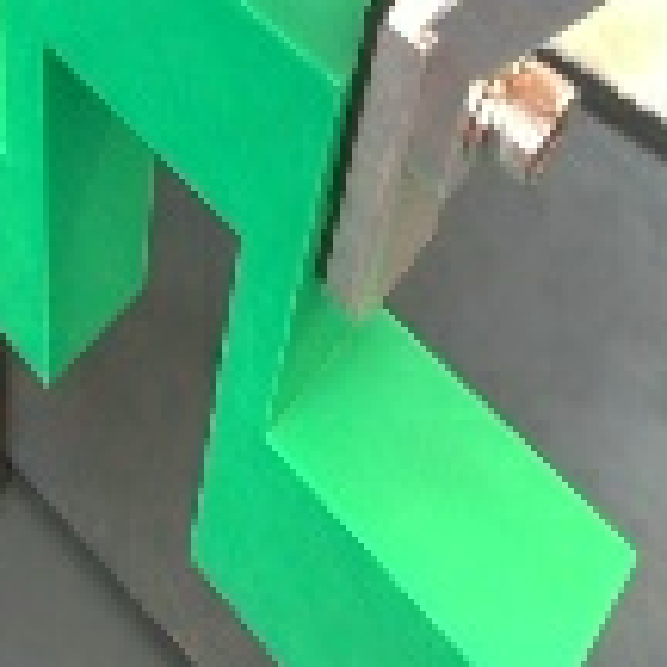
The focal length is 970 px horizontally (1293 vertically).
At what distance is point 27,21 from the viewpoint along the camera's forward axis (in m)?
0.15

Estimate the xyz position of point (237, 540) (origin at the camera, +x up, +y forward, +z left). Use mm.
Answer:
(-28, 176, 18)

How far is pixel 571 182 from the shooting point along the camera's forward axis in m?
0.33

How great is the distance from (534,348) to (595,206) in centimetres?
3.9

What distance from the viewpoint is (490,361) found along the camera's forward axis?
335 mm

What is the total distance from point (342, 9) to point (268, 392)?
0.05m

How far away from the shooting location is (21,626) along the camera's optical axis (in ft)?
1.20

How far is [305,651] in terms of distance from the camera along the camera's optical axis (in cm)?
17.8

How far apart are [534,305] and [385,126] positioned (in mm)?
224

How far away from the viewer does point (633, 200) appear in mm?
322

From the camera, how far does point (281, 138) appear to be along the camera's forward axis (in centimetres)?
12.4

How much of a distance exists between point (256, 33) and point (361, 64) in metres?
0.01

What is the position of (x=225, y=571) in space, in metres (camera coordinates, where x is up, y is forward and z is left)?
(-0.034, 0.185, 0.021)

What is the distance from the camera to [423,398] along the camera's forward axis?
0.17m

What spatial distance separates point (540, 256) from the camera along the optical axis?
33.0 centimetres

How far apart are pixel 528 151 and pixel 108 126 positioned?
9.2 centimetres

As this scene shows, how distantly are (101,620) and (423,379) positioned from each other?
241 mm

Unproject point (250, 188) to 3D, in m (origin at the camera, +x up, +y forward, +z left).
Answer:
(0.015, 0.132, 0.011)
